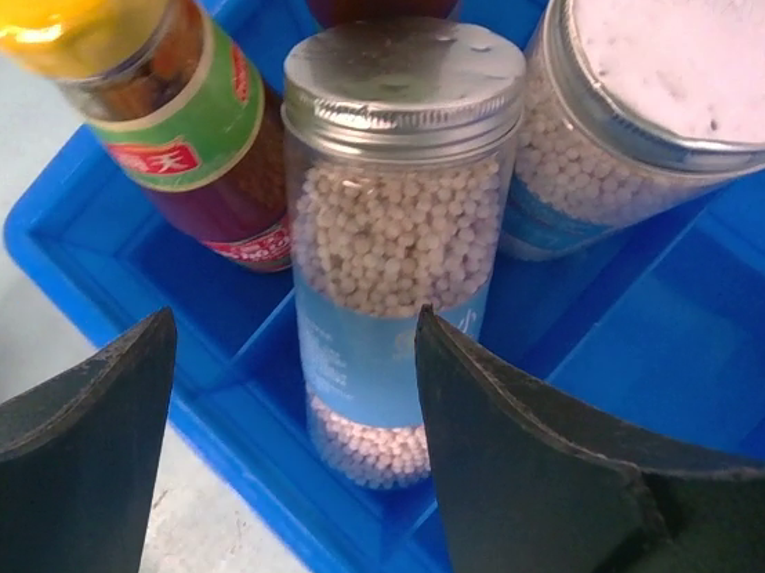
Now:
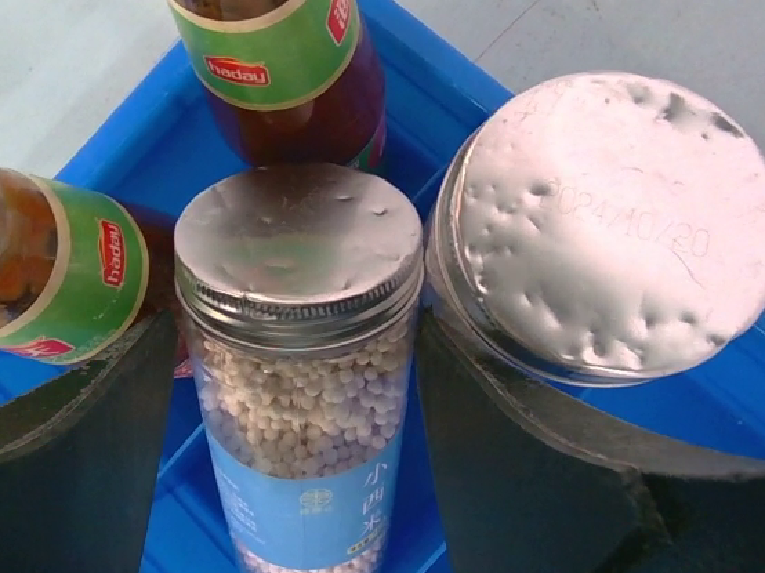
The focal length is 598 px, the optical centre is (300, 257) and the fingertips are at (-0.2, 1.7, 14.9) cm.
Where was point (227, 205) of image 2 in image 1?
[333, 45]
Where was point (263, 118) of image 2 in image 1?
out of view
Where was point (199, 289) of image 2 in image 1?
[318, 106]
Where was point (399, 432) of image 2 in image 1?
[488, 284]
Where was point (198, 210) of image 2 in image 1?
[307, 49]
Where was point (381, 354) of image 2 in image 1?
[488, 175]
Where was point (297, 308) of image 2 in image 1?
[415, 115]
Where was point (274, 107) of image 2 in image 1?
out of view
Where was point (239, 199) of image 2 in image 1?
[344, 41]
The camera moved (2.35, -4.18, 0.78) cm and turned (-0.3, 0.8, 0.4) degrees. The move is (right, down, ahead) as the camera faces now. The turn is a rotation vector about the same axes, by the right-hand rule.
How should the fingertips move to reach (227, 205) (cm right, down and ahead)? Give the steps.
Match in image 1: (333, 45)
Lens distortion: small
With the camera's turn undone = (333, 45) rotated by (0.3, -0.8, -0.4) degrees = (323, 41)
Disparity in y = 41 − 205 = -164 px
Pixels from centre = 41 − 257 = -216 px
Depth = (focal length × move down − pixels from centre × move ahead) ÷ disparity = (598 × (-4.18) − (-216) × 0.78) ÷ (-164) = (-2499.64 − (-168.48)) ÷ (-164) = -2331.16 ÷ (-164) = 14.2 cm
Right of the camera = (x − centre x) × depth ÷ focal length = (227 − 300) × 14.2 ÷ 598 = -1.7 cm
Down from the camera = (y − centre y) × depth ÷ focal length = (205 − 257) × 14.2 ÷ 598 = -1.2 cm
Offset = (right, down, depth) − fingertips = (-1.7, -1.2, 14.2) − (-0.2, 1.7, 14.9) = (-1.5, -2.9, -0.7) cm
Between the fingers? no
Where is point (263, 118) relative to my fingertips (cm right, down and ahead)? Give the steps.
Match in image 1: out of view, so can't triangulate
Estimated depth ≈ 14.5 cm
Right of the camera = (x − centre x) × depth ÷ focal length = (263 − 300) × 14.5 ÷ 598 = -0.9 cm
Down from the camera = (y − centre y) × depth ÷ focal length = (118 − 257) × 14.5 ÷ 598 = -3.4 cm
Offset = (right, down, depth) − fingertips = (-0.9, -3.4, 14.5) − (-0.2, 1.7, 14.9) = (-0.7, -5.1, -0.4) cm
Between the fingers? no
